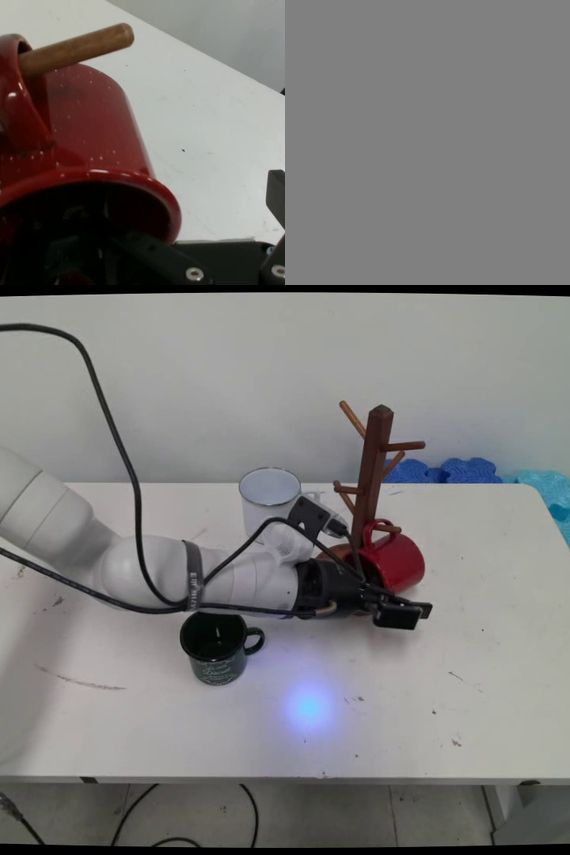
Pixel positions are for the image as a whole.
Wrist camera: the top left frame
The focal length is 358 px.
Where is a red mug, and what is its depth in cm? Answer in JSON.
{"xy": [83, 154], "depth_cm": 14.1}
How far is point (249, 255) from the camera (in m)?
0.108
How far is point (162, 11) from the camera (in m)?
0.878
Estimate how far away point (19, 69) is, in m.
0.136
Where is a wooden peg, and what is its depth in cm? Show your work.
Location: (74, 50)
Opposite edges: (20, 67), (132, 33)
Span in the image = √((132 − 20)² + (67 − 33)²) = 117 px
Physical span ≈ 4.5 cm
Depth = focal length × physical span / span in the image = 358 × 4.5 / 117 = 13.8 cm
